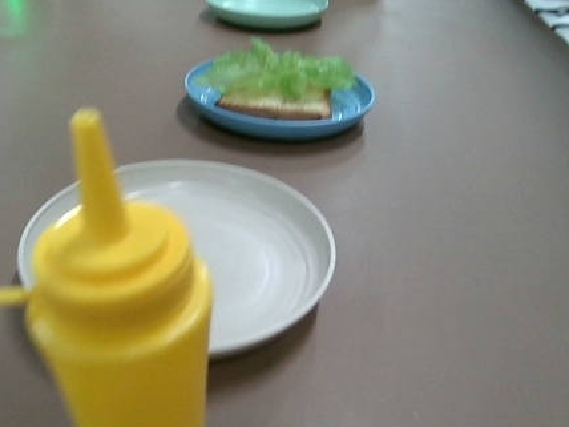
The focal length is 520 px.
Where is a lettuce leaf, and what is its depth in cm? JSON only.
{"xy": [257, 71], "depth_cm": 53.1}
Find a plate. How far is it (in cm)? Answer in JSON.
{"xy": [263, 238], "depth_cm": 36.2}
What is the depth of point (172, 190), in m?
0.396
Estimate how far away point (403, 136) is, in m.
0.515
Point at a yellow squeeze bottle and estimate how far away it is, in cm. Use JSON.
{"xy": [118, 310], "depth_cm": 11.1}
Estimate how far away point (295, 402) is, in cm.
26.9
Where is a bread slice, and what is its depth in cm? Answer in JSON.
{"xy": [314, 105], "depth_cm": 50.6}
